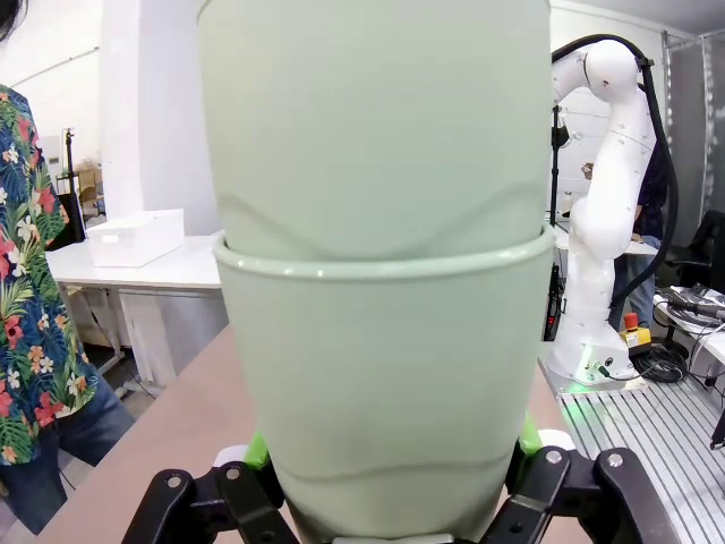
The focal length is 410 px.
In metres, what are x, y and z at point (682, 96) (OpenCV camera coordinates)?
(3.035, -1.747, 2.784)

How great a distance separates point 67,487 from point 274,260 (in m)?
1.983

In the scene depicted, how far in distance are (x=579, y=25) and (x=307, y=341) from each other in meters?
4.346

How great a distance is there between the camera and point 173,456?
448mm

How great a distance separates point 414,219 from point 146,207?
6.894ft

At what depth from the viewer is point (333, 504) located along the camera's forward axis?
3.47 inches

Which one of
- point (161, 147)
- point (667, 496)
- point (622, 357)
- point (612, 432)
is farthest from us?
point (161, 147)

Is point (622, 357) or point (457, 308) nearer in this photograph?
point (457, 308)

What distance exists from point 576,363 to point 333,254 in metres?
0.907

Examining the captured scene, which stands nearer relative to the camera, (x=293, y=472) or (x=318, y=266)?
(x=318, y=266)

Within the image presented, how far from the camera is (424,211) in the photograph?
6.3 centimetres

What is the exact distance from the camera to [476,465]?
0.279 feet

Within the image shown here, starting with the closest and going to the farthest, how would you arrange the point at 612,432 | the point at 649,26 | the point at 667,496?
the point at 667,496 → the point at 612,432 → the point at 649,26

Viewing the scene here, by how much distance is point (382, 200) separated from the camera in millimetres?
62

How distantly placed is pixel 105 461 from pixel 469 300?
0.548 meters

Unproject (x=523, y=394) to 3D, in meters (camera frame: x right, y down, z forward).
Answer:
(0.036, 0.026, 0.085)

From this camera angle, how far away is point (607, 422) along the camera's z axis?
0.683 metres

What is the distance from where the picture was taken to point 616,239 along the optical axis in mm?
668

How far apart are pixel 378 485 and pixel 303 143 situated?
0.071 m

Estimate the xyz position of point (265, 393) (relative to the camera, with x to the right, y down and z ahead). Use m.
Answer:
(-0.021, 0.024, 0.082)

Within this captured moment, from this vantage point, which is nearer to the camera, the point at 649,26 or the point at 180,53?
the point at 180,53

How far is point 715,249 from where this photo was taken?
197.5cm

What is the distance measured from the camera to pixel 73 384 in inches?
22.22
